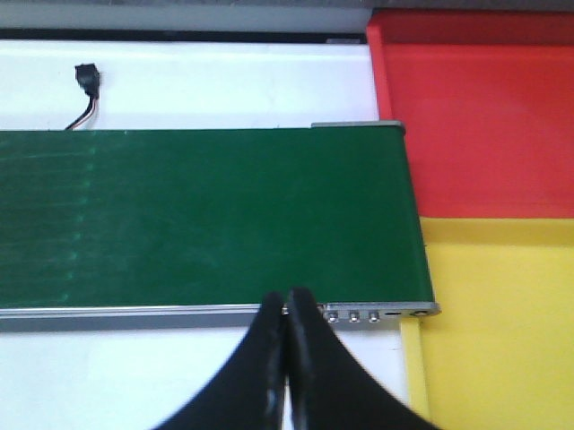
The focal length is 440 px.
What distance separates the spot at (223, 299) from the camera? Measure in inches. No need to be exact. I'd estimate 12 inches.
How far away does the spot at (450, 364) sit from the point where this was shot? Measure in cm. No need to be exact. Somewhere near 35 centimeters.
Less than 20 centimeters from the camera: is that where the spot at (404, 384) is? Nope
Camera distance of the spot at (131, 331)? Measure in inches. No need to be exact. 14 inches.
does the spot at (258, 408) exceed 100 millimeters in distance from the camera Nope
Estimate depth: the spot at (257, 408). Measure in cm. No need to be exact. I'd say 6 centimeters.
